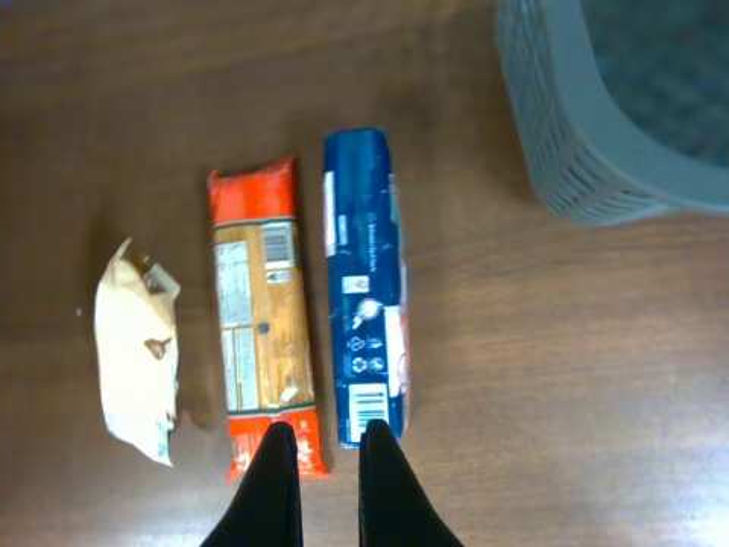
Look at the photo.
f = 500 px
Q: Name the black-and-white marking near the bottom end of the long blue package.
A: A barcode
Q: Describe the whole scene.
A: Three items lie side by side on a brown wooden surface: a crumpled pale packet, a red and tan wrapped package, and a long blue package. Part of a plastic basket is visible at the top right. The dark tips of a gripper reach in from the bottom edge.
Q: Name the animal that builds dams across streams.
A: The beaver
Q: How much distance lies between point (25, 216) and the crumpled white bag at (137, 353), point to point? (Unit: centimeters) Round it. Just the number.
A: 25
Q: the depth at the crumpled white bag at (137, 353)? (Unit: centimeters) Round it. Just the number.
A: 46
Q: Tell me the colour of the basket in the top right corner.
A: The basket is a grey-blue colour.
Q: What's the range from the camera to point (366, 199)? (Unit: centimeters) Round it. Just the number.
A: 42
